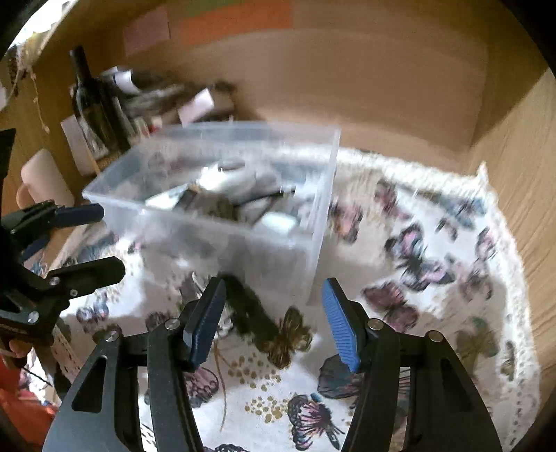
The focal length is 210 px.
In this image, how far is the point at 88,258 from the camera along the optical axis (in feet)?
0.66

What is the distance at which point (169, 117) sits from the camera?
0.957 ft

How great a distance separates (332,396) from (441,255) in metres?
0.17

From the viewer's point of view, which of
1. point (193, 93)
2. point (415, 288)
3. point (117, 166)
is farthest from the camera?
point (193, 93)

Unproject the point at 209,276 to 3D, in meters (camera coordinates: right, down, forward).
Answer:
(-0.056, 0.040, 0.180)

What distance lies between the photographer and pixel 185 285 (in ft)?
0.58

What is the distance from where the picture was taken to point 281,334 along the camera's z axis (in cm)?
14.5

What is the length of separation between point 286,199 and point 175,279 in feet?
0.47

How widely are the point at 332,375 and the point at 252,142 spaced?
0.879 feet

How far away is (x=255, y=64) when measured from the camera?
0.894 ft

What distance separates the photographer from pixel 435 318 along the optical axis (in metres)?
0.13

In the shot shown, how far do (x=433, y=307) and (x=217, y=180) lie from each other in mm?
246

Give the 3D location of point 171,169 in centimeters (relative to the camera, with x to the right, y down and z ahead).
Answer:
(-16.2, -9.9, 30.9)

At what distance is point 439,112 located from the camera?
22.1cm

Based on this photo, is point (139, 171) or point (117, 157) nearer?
point (139, 171)

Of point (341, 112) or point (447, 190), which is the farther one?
point (341, 112)

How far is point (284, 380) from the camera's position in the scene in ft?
0.40
